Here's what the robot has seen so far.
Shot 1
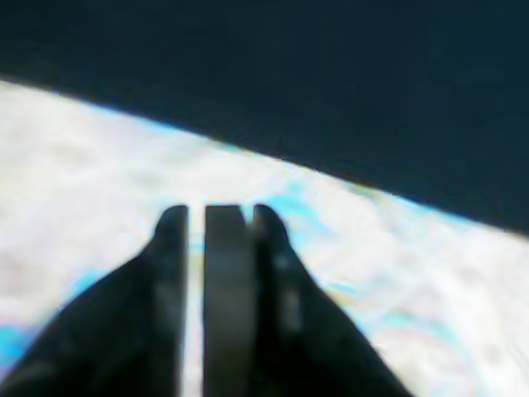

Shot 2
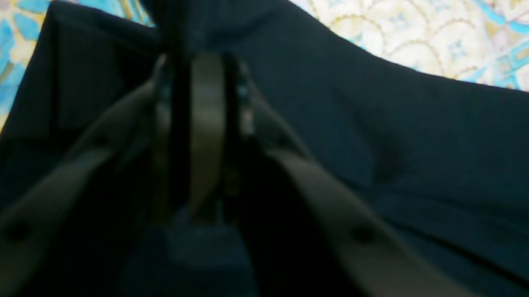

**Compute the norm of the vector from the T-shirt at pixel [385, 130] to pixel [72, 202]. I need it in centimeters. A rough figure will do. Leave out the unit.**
18

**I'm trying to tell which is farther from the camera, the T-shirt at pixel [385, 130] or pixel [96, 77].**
T-shirt at pixel [385, 130]

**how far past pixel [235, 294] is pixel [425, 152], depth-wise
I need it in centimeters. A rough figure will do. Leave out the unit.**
3

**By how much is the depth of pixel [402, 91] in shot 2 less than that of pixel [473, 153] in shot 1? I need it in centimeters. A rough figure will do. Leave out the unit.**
4

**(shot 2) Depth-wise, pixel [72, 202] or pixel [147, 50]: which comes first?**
pixel [72, 202]

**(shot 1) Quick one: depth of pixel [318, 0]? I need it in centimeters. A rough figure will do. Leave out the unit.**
24

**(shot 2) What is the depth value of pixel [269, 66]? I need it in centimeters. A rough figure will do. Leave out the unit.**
19

